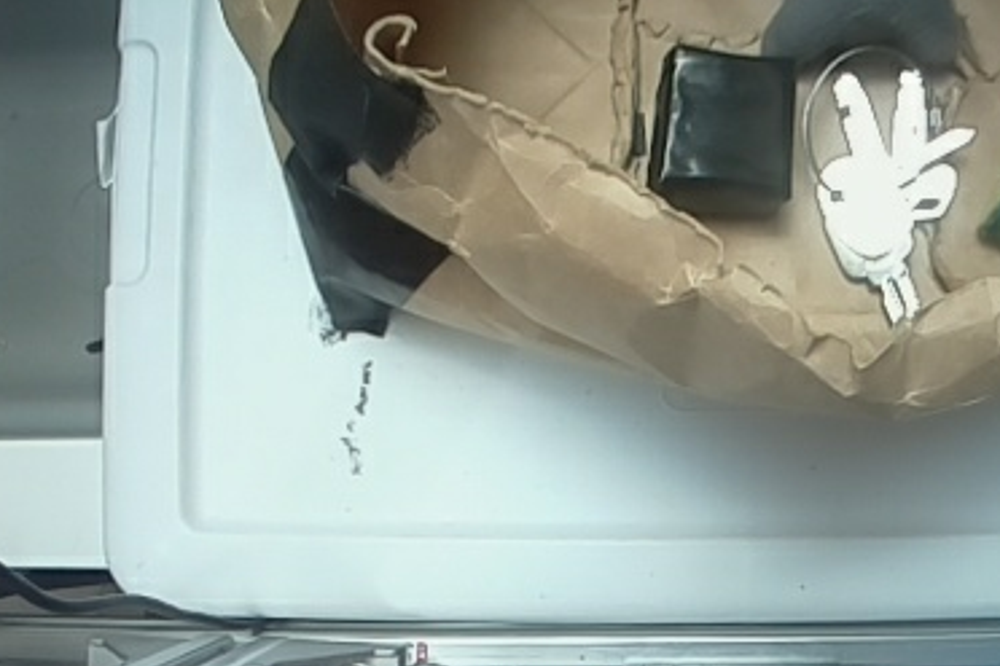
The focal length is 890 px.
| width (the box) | 0.042 m |
